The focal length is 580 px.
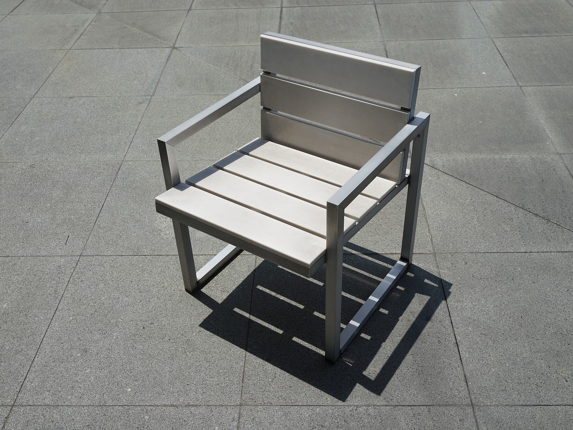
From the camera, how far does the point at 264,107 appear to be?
10.7 feet

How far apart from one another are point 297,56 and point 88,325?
1.77 m

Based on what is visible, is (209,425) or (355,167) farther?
(355,167)

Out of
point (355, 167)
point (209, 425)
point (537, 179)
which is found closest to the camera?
point (209, 425)

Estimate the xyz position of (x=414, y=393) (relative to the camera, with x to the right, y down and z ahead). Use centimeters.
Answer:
(59, 82, 266)

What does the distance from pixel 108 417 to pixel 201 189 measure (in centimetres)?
113

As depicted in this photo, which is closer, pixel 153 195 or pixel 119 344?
pixel 119 344

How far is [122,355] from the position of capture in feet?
9.49

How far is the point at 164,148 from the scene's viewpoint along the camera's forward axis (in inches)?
108

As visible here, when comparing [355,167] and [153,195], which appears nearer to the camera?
[355,167]

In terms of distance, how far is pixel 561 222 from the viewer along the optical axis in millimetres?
3588

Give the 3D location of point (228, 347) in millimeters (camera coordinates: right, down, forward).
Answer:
(-293, 663, 2929)

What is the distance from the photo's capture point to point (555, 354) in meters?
2.80

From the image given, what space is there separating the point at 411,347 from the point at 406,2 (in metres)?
4.91

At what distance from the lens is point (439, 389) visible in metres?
2.67

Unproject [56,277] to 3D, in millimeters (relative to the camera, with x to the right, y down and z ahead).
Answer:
(-1326, 357, 3374)

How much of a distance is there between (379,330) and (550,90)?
3126 millimetres

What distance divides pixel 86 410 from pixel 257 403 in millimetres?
774

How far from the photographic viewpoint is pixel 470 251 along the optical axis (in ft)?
11.2

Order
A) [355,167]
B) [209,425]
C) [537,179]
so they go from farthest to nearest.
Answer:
[537,179] > [355,167] > [209,425]

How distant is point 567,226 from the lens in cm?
356

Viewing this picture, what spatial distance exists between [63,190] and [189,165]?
88 cm

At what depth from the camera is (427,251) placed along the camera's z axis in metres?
3.45
